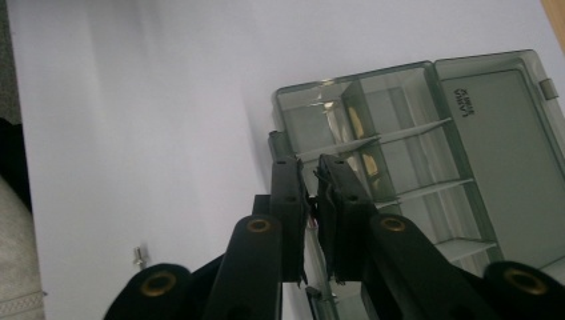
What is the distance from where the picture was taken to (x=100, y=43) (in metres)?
0.233

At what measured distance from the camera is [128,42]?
237mm

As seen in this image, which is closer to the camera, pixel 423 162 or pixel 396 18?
pixel 423 162

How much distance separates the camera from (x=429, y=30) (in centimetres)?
28.4

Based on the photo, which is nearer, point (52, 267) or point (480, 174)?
point (52, 267)

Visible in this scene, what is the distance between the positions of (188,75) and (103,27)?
0.079m

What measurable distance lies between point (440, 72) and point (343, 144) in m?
0.120

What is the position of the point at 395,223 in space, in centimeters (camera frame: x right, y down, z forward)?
(2.8, 1.6, 7.1)

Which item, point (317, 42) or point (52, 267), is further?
point (317, 42)

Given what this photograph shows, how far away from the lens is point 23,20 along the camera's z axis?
0.228 meters

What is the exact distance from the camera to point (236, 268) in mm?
56

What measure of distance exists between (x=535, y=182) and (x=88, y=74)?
0.395 meters

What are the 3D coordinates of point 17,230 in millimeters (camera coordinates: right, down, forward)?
(-225, 60, 245)

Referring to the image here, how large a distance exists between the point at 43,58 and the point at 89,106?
53 millimetres

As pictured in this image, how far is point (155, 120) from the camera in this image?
22.9cm

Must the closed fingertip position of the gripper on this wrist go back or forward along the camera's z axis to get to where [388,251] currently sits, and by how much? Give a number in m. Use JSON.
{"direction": "back", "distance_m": 0.052}

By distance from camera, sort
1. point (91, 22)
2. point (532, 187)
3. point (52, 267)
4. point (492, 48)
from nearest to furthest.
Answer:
point (52, 267) < point (91, 22) < point (532, 187) < point (492, 48)

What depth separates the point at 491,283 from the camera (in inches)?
2.12

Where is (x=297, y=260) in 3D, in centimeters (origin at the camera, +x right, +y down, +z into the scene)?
(0.4, 2.8, 8.0)

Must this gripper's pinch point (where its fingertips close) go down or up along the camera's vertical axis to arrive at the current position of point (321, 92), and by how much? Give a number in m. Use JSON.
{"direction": "up", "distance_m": 0.060}

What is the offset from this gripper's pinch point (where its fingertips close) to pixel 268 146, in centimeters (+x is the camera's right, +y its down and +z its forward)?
(-2.0, -1.8, 12.7)

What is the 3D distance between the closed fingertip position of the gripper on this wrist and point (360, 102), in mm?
127

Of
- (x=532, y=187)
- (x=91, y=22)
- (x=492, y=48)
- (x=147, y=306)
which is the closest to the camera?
(x=147, y=306)

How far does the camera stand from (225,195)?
22.8cm

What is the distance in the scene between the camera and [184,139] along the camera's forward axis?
0.230m

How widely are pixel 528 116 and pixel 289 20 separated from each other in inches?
9.58

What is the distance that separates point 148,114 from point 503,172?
0.309 meters
